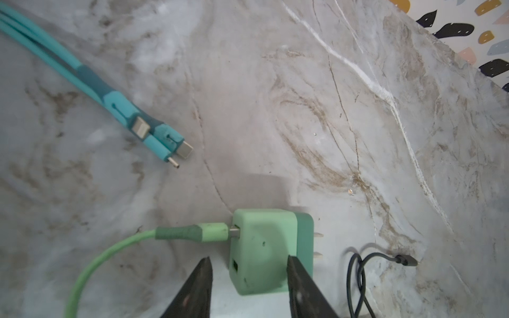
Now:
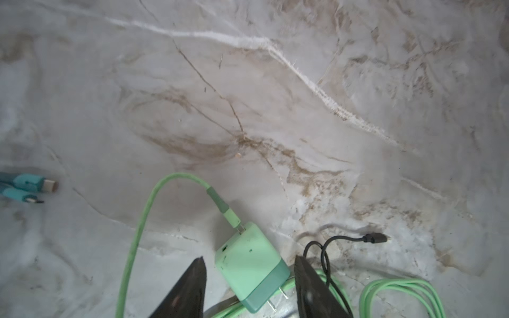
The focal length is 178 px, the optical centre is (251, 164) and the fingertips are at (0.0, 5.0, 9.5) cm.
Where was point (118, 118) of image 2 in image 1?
[266, 105]
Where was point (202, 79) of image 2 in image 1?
[340, 104]
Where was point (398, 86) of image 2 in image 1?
[461, 182]
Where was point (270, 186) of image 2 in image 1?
[366, 233]
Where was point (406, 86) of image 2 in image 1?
[465, 185]
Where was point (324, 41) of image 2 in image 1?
[426, 119]
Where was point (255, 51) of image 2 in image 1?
[382, 100]
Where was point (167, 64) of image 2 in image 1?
[318, 75]
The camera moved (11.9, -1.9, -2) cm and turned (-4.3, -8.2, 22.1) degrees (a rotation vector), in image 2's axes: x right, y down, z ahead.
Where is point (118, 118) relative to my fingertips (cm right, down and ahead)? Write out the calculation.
Match in image 1: (266, 105)
Lens distortion: small
With the camera's turn undone = (266, 105) rotated by (4.3, 8.2, -22.1) degrees = (265, 83)
Shift in x = 265 - 118 = 147 px
Pixels from centre = 265 - 251 = 14 px
Depth = (focal length × move right - pixels from centre × move ahead) / shift = (178 × 11.9 - 14 × (-2)) / 147 = (2118.2 - (-28)) / 147 = 2146.2 / 147 = 14.6 cm
Right of the camera ≈ -10.9 cm
Down from the camera ≈ -3.6 cm
From the fingertips = (right, down, depth) - fingertips = (-10.9, -3.6, 14.6) - (0.0, 5.0, 9.5) = (-10.9, -8.6, 5.1) cm
Between the fingers? no
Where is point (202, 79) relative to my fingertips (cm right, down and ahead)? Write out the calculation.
Match in image 1: (340, 104)
Lens distortion: small
With the camera's turn undone = (340, 104) rotated by (4.3, 8.2, -22.1) degrees = (341, 45)
Shift in x = 341 - 202 = 139 px
Pixels from centre = 341 - 251 = 90 px
Depth = (focal length × move right - pixels from centre × move ahead) / shift = (178 × 11.9 - 90 × (-2)) / 139 = (2118.2 - (-180)) / 139 = 2298.2 / 139 = 16.5 cm
Right of the camera ≈ -4.6 cm
Down from the camera ≈ -7.4 cm
From the fingertips = (right, down, depth) - fingertips = (-4.6, -7.4, 16.5) - (0.0, 5.0, 9.5) = (-4.6, -12.4, 7.0) cm
Between the fingers? no
